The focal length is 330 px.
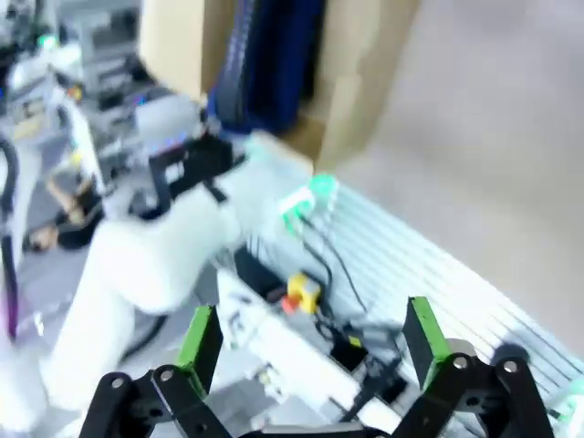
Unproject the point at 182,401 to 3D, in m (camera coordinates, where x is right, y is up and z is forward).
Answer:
(-0.032, -0.051, 0.084)

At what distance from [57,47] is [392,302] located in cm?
201.0

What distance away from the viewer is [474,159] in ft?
0.87

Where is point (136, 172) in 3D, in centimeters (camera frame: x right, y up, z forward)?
(-113.1, 38.2, 221.2)

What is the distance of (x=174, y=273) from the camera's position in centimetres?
43.8

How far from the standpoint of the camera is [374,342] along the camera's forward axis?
688mm

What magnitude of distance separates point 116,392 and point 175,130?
221.2 cm

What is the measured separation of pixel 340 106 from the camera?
0.25m

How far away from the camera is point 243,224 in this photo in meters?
0.57

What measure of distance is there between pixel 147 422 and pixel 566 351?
59.9cm

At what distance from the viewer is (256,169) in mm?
601

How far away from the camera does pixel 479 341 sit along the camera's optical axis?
1.703 ft

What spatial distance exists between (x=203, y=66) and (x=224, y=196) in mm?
244

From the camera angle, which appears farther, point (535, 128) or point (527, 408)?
point (535, 128)

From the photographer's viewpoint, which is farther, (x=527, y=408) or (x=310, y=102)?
(x=310, y=102)

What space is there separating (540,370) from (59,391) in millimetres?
816

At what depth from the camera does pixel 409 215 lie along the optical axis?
35.0 centimetres

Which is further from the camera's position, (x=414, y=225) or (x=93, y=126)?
(x=93, y=126)

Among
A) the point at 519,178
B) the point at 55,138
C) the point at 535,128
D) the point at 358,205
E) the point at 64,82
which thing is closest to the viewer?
the point at 535,128

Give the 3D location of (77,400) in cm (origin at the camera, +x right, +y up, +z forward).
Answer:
(-34.5, -28.0, 40.0)

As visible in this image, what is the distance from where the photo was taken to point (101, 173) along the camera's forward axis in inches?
71.15

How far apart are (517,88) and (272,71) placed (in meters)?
0.21

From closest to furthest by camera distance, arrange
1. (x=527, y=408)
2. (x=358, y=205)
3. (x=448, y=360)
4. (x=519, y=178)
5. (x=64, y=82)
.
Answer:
1. (x=527, y=408)
2. (x=448, y=360)
3. (x=519, y=178)
4. (x=358, y=205)
5. (x=64, y=82)
